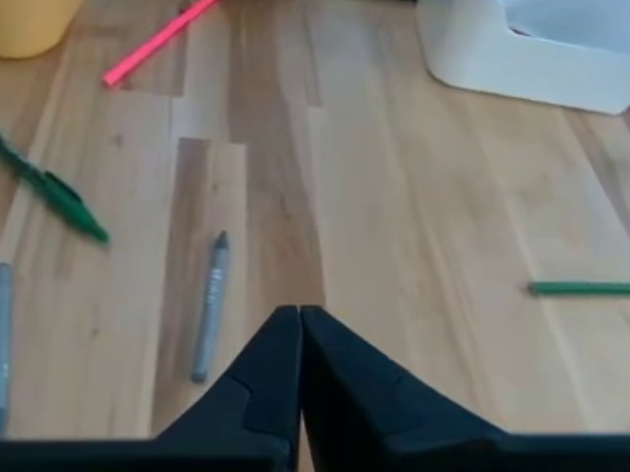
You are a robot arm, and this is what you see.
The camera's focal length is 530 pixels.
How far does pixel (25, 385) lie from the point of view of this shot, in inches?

approximately 8.8 in

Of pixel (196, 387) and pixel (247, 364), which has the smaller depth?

pixel (247, 364)

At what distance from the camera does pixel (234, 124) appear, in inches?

approximately 14.1 in

